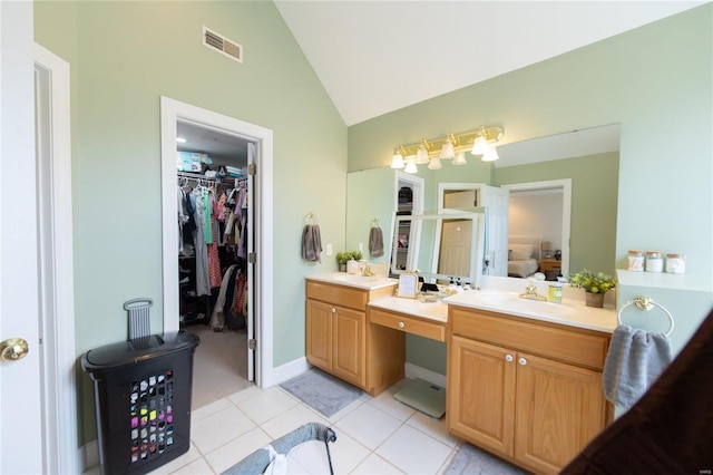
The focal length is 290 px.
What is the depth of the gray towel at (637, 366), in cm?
116.3
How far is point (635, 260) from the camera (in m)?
1.59
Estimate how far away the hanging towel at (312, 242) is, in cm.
273.6
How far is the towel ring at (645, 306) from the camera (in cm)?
121.0
